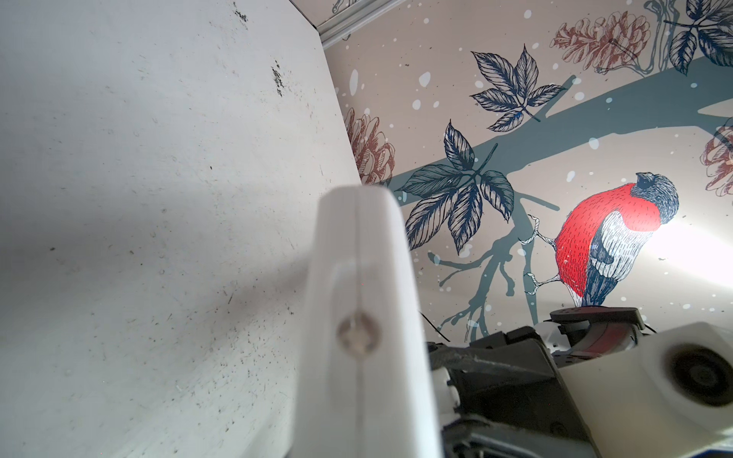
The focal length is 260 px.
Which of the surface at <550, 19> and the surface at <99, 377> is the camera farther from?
The farther one is the surface at <550, 19>.

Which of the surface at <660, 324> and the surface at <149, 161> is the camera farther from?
The farther one is the surface at <660, 324>.

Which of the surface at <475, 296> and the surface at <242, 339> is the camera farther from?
The farther one is the surface at <475, 296>.

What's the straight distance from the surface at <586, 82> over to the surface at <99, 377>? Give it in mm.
Roughly 863 mm.

